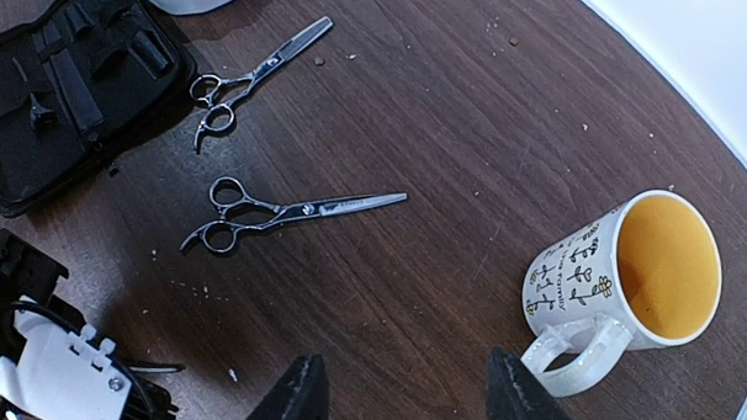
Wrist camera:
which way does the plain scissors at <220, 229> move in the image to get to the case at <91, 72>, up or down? up
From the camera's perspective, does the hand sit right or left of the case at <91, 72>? right
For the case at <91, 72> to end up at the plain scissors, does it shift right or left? right
